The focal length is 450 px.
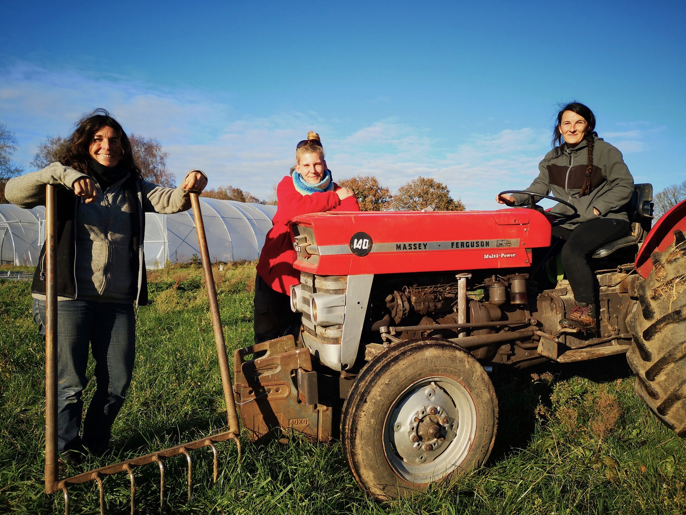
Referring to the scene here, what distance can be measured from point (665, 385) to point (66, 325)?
11.5 feet

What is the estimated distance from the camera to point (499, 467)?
9.24ft

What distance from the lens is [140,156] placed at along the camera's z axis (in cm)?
4209

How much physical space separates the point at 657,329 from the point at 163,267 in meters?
16.5

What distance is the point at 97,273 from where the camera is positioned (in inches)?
108

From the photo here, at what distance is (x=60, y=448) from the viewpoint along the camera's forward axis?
2.64 m

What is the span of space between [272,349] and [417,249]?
121 centimetres

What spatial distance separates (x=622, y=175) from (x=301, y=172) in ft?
7.90

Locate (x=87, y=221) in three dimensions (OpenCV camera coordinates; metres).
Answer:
(-1.55, -0.22, 2.74)

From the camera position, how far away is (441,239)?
116 inches

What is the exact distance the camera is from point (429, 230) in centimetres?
291

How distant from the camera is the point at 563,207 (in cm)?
368

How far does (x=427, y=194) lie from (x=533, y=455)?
1391 cm

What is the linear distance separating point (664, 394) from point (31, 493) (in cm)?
354

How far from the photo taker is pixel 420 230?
2.88 m

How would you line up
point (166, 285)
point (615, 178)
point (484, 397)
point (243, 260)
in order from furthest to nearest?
point (243, 260)
point (166, 285)
point (615, 178)
point (484, 397)

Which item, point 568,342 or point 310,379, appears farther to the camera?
point 568,342

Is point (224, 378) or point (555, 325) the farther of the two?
point (555, 325)

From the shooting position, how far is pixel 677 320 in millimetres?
2606

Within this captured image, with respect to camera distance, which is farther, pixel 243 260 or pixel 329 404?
pixel 243 260

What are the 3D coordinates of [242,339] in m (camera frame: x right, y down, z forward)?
(-1.17, 0.96, 5.26)

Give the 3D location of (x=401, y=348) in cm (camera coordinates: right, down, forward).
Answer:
(33, 51, 253)

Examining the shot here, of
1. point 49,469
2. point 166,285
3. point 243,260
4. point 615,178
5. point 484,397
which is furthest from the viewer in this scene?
point 243,260
